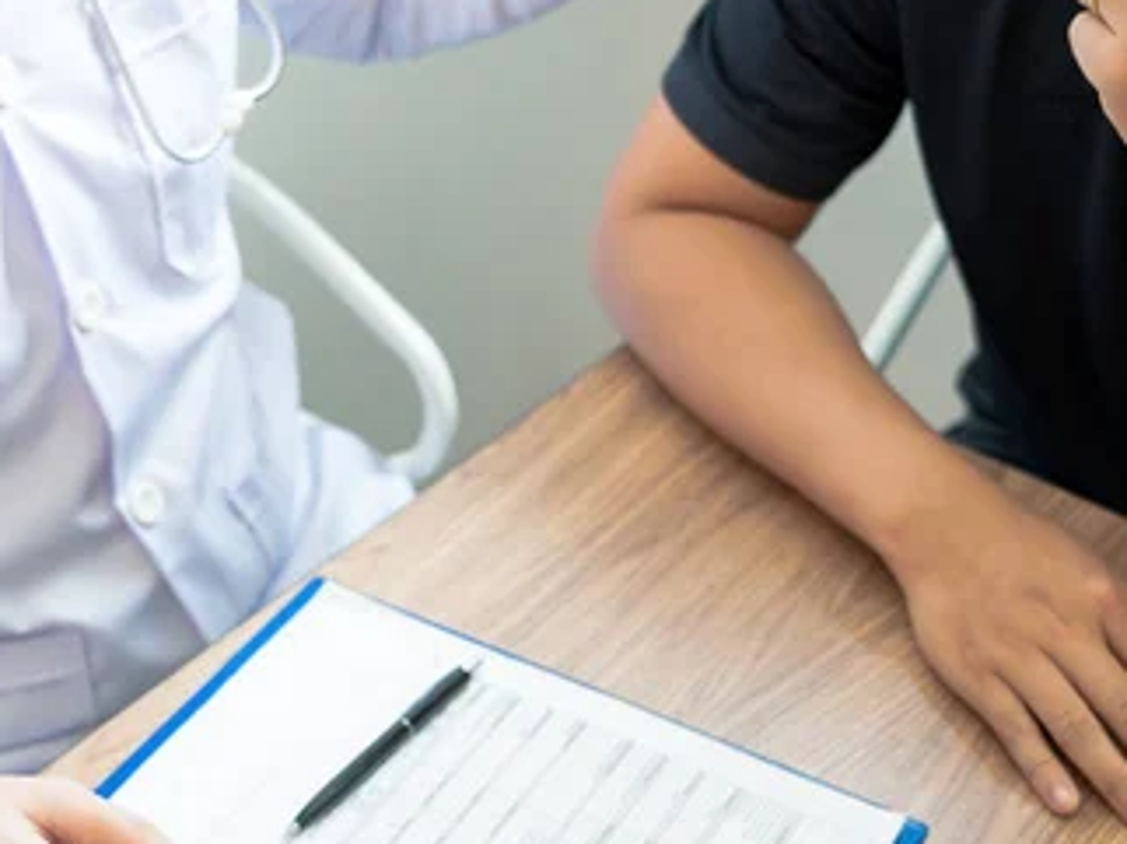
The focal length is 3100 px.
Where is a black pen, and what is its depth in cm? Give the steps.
Position in the image: (379, 751)
Edges: (285, 838), (470, 667)
Span in pixels = √((470 − 285)² + (838 − 667)²) = 252 px
Physical span ≈ 11.3 cm
Distance from the camera = focal length × physical span / span in pixels = 3100 × 11.3 / 252 = 139.0 cm
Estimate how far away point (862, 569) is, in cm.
152.0
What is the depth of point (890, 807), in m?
1.39
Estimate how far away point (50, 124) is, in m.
1.54
